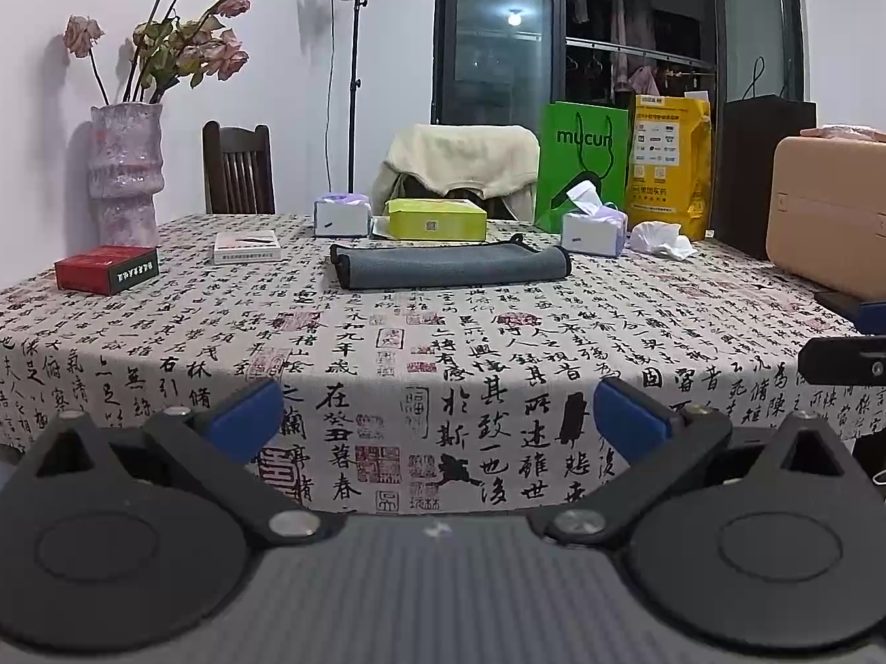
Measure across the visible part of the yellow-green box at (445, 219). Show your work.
Actual size: about 17.3 cm
Opposite edges: (388, 218), (486, 220)
Size in the image = sqrt((486 - 388)^2 + (220 - 218)^2) = 98 px
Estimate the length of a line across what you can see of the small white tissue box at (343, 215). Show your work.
Actual size: about 10.2 cm
Opposite edges: (314, 215), (371, 215)
Size in the image = 371 - 314 = 57 px
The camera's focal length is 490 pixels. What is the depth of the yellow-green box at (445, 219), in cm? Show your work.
Depth = focal length * actual size / size in the image = 490 * 17.3 / 98 = 86.5 cm
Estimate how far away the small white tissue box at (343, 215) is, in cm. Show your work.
Depth = focal length * actual size / size in the image = 490 * 10.2 / 57 = 87.7 cm
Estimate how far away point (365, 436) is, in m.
0.35
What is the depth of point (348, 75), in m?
2.06
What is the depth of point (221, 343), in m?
0.39
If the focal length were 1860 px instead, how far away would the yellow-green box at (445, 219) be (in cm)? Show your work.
Depth = focal length * actual size / size in the image = 1860 * 17.3 / 98 = 328.3 cm
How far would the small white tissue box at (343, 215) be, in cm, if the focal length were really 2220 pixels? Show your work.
Depth = focal length * actual size / size in the image = 2220 * 10.2 / 57 = 397.3 cm
